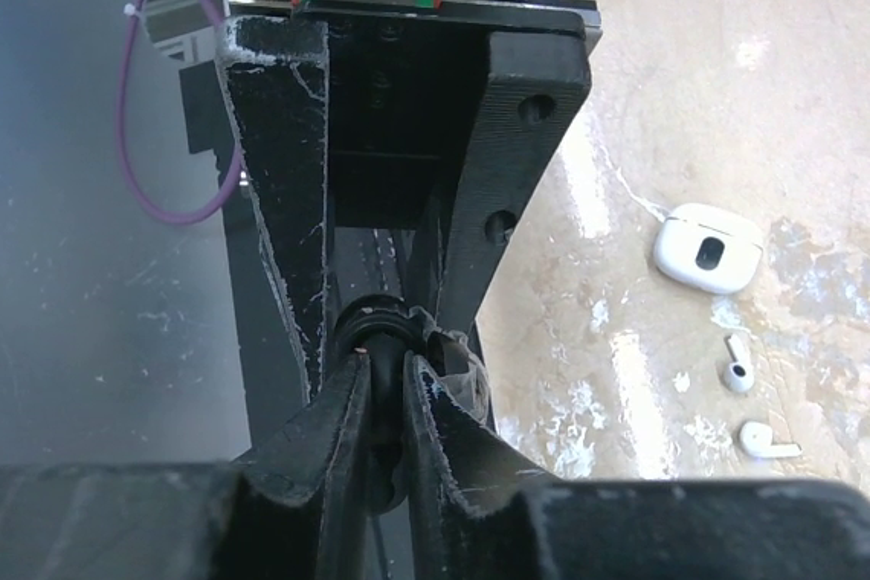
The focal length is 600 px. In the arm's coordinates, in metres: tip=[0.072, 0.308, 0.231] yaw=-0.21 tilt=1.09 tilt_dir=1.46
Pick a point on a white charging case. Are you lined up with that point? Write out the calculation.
White charging case: pixel (708, 249)
Where the gripper would land if it went straight down: (455, 395)
Offset right in the image ≈ 0.141 m
Offset up in the image ≈ 0.077 m
Image right, in the arm's axes = (cos(yaw), sin(yaw)) = (cos(-0.21), sin(-0.21)) = (0.978, -0.208)
Image up, in the arm's axes = (-sin(yaw), cos(yaw)) = (0.208, 0.978)
Move = offset right × image right + offset up × image up = 0.141 × (0.978, -0.208) + 0.077 × (0.208, 0.978) = (0.154, 0.046) m
New position = tip + move = (0.072, 0.308) + (0.154, 0.046) = (0.226, 0.354) m
Length of the move = √(0.154² + 0.046²) = 0.161 m
Lined up (within 0.02 m)? 0.161 ≥ 0.02, so no
